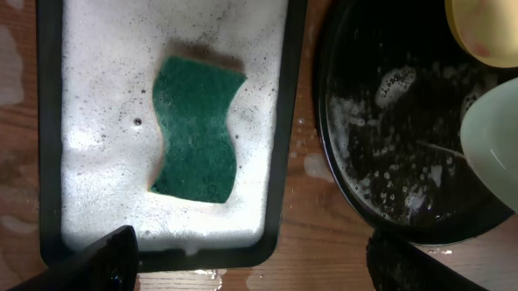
If the camera wanted to lean toward the yellow plate at 487,7, which way would it lean, left or right?
a: right
b: left

a

Which side edge, right or left, could the yellow plate at 487,7 reach only after the longer sideways trip?
a: right
b: left

b

